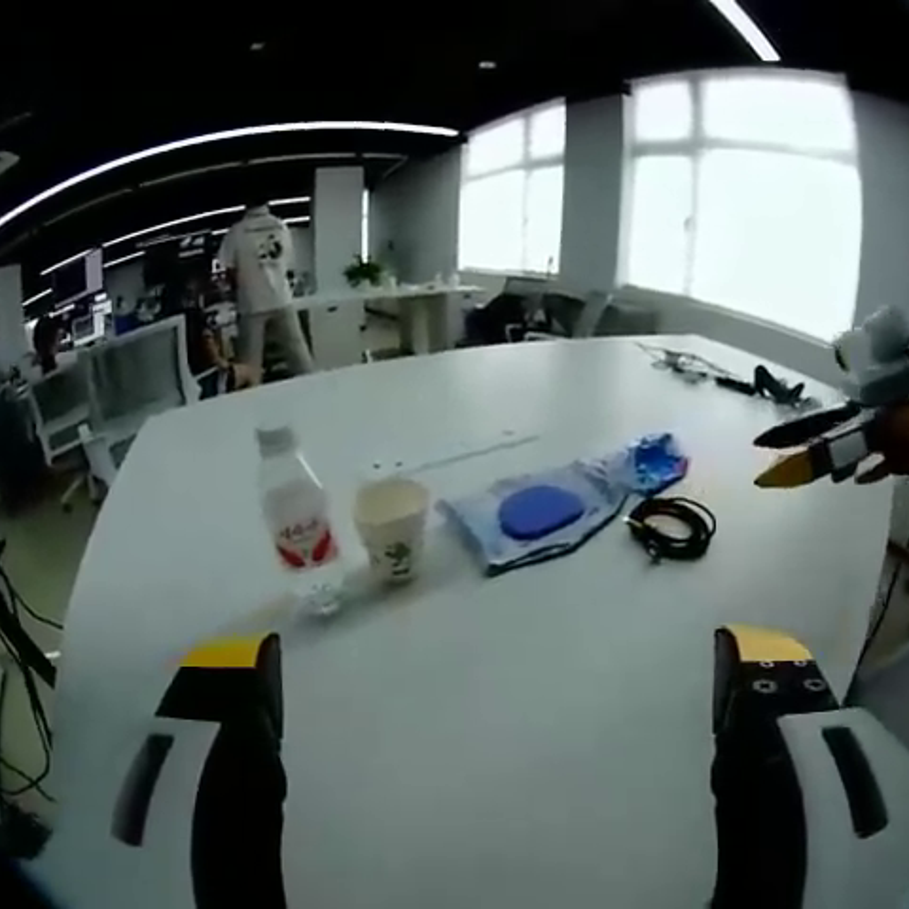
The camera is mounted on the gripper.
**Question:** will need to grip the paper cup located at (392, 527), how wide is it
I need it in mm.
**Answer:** 60

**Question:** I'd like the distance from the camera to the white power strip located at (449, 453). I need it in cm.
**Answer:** 59.9

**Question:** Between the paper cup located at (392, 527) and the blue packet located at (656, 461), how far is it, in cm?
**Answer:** 41.5

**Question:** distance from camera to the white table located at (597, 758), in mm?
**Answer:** 217

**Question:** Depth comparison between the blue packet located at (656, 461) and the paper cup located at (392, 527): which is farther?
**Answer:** blue packet

